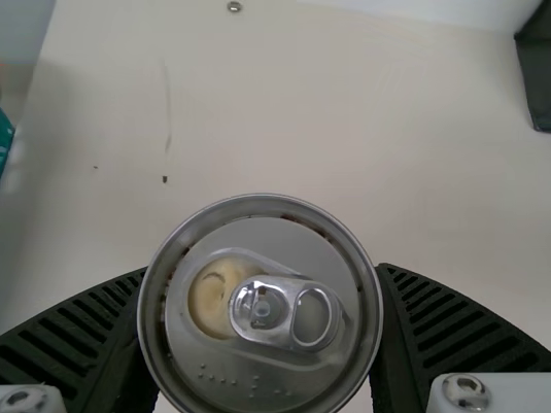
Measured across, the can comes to 6.0 cm.
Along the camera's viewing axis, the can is 9.4 cm out.
